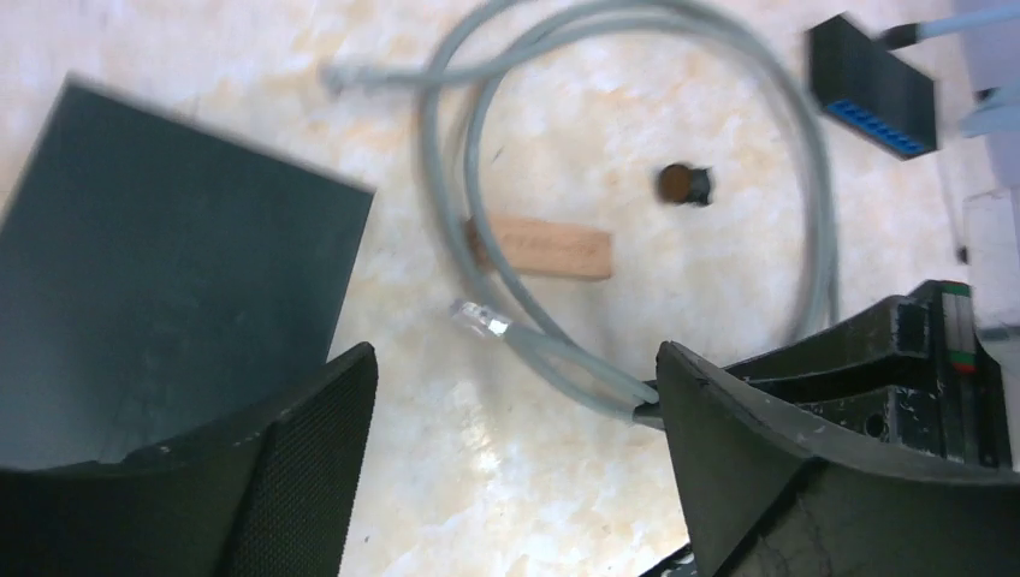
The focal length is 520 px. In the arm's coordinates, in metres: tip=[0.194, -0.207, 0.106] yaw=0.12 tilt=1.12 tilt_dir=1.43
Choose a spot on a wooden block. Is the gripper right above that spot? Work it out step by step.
Wooden block: at (550, 249)
Going straight down, the gripper lands at: (418, 367)
Offset right in the picture ≈ 0.058 m
Offset up in the picture ≈ 0.057 m
Picture right, in the arm's axes = (cos(yaw), sin(yaw)) = (cos(0.12), sin(0.12)) = (0.993, 0.120)
Picture up, in the arm's axes = (-sin(yaw), cos(yaw)) = (-0.120, 0.993)
Move = offset right × picture right + offset up × picture up = 0.058 × (0.993, 0.120) + 0.057 × (-0.120, 0.993) = (0.051, 0.064) m
New position = tip + move = (0.194, -0.207) + (0.051, 0.064) = (0.245, -0.143) m
Length of the move = √(0.051² + 0.064²) = 0.082 m
Lined up (within 0.02 m)? 0.082 ≥ 0.02, so no
